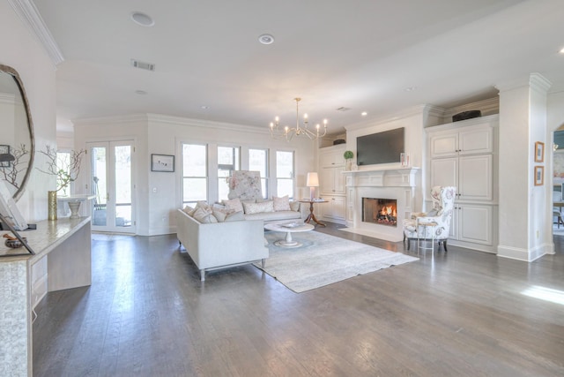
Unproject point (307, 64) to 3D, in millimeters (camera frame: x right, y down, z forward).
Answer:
(326, -1615, 3312)

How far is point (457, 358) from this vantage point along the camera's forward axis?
5.79ft

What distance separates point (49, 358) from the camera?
1.76 meters

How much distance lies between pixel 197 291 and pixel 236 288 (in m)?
0.43

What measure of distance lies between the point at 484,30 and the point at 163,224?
647 centimetres

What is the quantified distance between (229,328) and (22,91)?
2744 millimetres

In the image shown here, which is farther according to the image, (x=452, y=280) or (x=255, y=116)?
(x=255, y=116)

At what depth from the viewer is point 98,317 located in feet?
7.64

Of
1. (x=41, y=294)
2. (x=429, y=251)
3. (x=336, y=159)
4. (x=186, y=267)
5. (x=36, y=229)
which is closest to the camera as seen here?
(x=36, y=229)

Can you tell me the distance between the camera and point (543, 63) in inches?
132

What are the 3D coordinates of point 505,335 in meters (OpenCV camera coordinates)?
(1.77, 1.17, 2.02)

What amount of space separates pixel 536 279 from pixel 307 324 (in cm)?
312

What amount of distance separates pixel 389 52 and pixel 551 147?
360 centimetres

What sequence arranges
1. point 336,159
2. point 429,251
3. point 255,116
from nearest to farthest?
1. point 429,251
2. point 255,116
3. point 336,159

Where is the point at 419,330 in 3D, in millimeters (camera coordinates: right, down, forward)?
(1131, 1171, 2104)

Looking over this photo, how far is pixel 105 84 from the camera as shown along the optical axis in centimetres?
402

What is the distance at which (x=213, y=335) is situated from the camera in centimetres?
204

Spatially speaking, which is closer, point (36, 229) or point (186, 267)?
point (36, 229)

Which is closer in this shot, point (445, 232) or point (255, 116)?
point (445, 232)

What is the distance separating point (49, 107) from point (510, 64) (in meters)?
5.76

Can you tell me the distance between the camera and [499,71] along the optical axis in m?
3.61

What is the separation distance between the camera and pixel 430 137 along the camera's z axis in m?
5.24

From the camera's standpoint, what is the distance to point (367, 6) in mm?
2213
